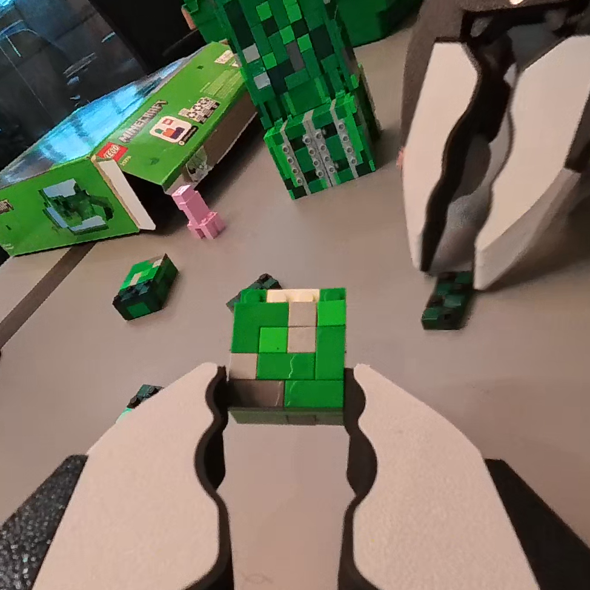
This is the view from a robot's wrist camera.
Looking at this photo, what's the depth of pixel (135, 505)?
About 0.076 metres
Let me know the depth of pixel (344, 209).
About 0.348 metres
How far back from the lens is the open green box near (103, 164)?
About 0.435 metres
depth from camera for the grey table near (581, 454)
About 0.152 metres
